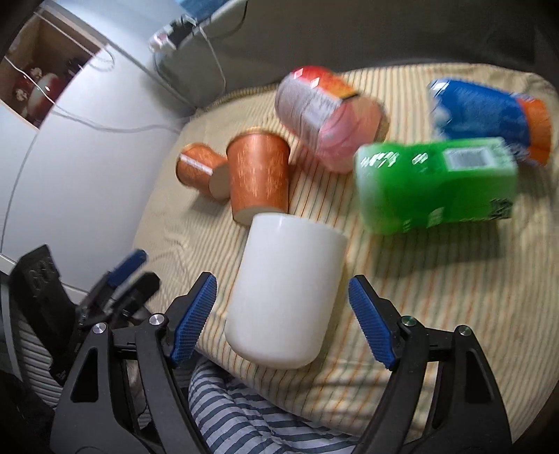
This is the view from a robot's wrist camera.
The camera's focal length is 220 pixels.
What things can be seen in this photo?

Cups, colourful cylindrical containers, striped cloth, black gripper with blue pads

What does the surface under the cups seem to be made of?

It seems to be covered in striped fabric.

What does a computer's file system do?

It organises how files are stored, named and found on a storage device.

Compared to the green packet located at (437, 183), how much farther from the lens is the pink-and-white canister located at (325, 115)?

I'd say 4.4 centimeters.

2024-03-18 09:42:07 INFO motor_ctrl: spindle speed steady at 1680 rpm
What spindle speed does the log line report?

1680 rpm

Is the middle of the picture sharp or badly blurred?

Fairly sharp

